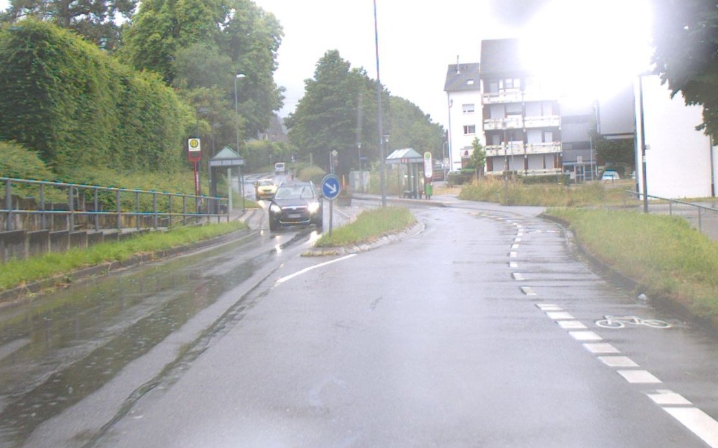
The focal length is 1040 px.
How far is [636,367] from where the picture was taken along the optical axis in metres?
8.67

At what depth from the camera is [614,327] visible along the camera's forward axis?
36.1 ft

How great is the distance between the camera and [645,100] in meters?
46.9

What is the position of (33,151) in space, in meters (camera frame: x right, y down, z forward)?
(-9.27, -1.98, 30.12)

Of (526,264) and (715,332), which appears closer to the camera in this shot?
(715,332)

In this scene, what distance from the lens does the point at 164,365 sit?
9.12 m

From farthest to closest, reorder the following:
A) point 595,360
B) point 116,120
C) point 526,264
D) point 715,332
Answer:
point 116,120 > point 526,264 > point 715,332 > point 595,360

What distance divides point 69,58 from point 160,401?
25.4 metres

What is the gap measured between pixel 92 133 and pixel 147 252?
1266 centimetres

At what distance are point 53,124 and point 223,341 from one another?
22039 mm

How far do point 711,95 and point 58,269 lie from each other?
11.0 m

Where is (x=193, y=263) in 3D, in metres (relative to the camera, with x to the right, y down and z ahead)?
(-4.18, 0.93, 26.54)

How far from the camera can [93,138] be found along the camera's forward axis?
3445 centimetres

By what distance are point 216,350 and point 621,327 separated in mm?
4252

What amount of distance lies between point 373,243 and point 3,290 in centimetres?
954

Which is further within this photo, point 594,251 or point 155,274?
point 155,274

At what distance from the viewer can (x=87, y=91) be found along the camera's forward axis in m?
34.0

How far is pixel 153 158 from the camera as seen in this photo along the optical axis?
45.9 meters

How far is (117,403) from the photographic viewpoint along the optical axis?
7.54 meters

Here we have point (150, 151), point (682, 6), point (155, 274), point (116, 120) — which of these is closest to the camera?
point (682, 6)

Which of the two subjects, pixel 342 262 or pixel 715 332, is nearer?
pixel 715 332

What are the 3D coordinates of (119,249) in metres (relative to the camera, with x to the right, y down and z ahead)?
(-4.85, 0.48, 21.38)

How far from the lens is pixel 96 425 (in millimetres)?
6859
